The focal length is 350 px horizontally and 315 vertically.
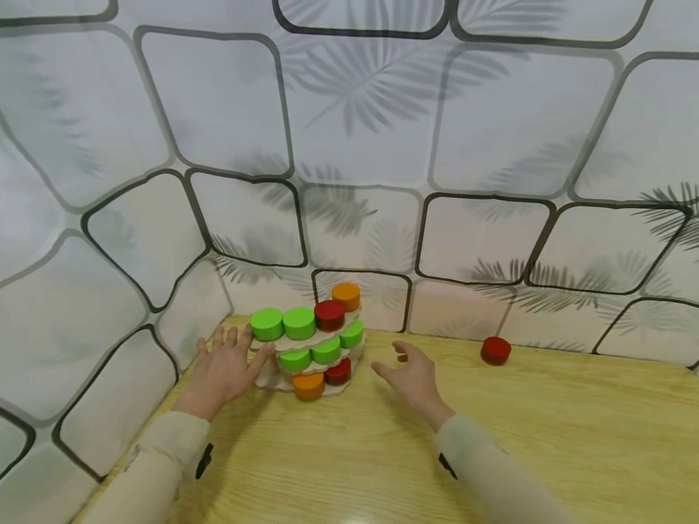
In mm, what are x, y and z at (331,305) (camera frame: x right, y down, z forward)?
(-31, 85, 617)

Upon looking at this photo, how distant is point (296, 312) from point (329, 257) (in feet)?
0.404

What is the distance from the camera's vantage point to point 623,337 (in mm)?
650

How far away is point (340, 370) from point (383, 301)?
0.169 meters

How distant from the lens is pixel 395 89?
1.383ft

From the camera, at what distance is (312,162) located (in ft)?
1.675

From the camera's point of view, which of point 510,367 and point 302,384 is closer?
point 302,384

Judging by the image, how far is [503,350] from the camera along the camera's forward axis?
2.174ft

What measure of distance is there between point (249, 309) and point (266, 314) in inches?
7.64

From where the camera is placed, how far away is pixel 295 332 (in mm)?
595

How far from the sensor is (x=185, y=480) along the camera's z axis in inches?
16.29

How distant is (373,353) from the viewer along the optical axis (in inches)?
27.34

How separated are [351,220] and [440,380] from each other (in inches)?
14.39

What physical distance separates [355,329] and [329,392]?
13.3 centimetres

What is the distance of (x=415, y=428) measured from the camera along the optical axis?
574 millimetres

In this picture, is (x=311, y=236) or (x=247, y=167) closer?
(x=247, y=167)

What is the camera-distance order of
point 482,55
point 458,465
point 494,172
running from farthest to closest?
point 494,172 > point 458,465 > point 482,55

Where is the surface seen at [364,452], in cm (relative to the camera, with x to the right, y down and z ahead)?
(2.4, 32.8, 54.3)

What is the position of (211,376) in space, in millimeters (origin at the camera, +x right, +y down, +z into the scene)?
(-193, 179, 507)

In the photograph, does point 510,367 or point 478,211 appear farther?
point 510,367

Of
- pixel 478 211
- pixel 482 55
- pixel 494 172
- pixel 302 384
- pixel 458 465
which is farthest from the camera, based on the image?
pixel 302 384

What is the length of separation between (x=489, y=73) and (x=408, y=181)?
0.571 ft

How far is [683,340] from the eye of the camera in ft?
2.040
